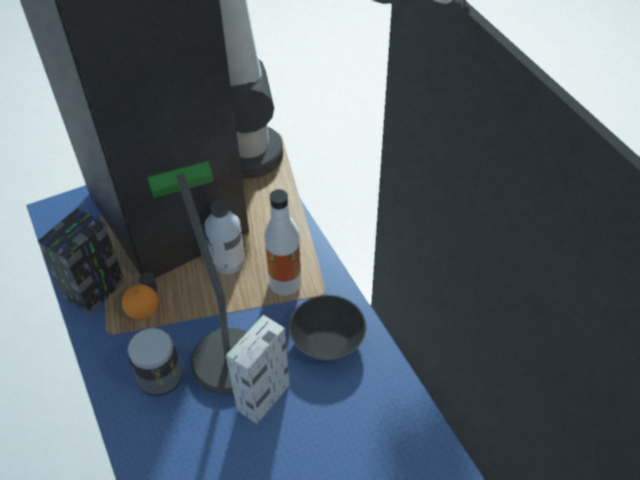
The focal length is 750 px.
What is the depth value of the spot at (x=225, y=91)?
1.19 m

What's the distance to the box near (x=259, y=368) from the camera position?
1.11 m

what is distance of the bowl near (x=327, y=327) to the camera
1.32 m

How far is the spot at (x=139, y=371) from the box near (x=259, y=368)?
0.21 m

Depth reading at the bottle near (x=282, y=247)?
1.26 m

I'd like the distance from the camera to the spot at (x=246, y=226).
1.45 m

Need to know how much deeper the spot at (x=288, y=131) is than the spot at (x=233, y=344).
1.77 m

